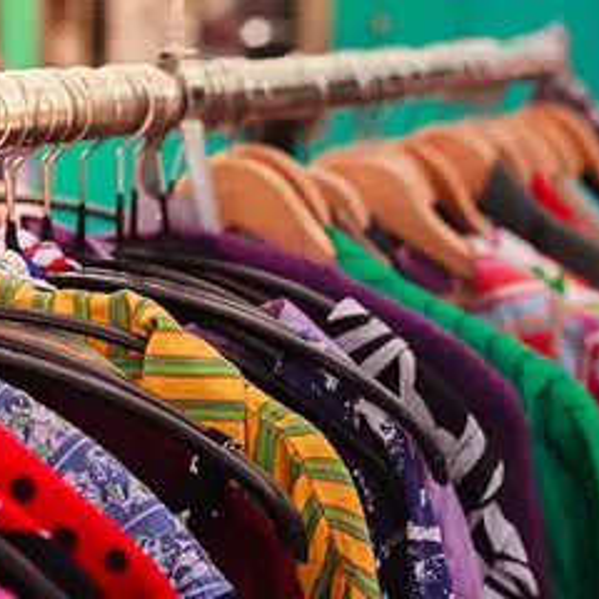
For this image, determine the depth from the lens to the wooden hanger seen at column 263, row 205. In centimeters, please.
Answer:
138.6 cm
